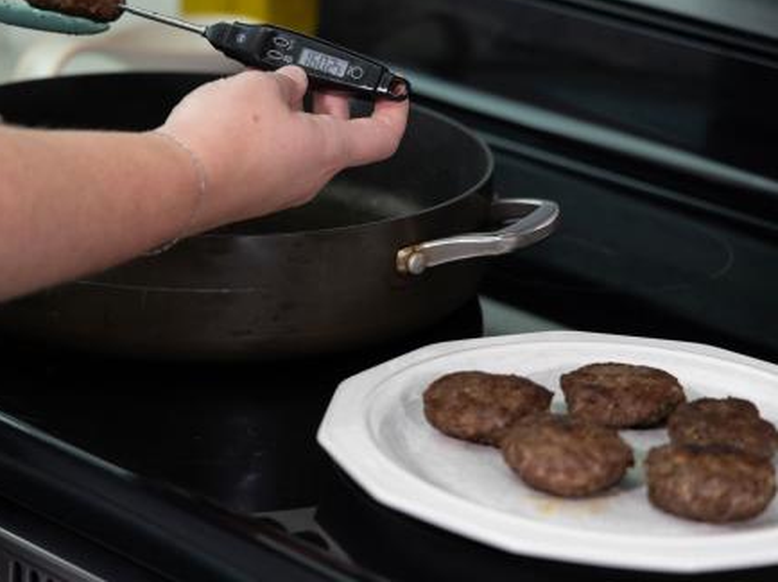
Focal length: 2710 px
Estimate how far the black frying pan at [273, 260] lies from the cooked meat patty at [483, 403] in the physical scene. ~0.14 meters
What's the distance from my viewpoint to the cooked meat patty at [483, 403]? ~1.39 meters
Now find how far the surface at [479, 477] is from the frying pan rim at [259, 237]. ~0.18 meters
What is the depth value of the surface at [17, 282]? ~1.25 meters
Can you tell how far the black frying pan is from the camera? ~1.44 meters
